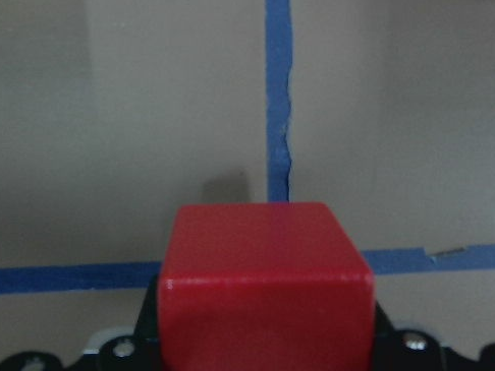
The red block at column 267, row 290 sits 11.0 cm from the camera.
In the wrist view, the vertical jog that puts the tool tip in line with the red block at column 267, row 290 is 2.5 cm up.
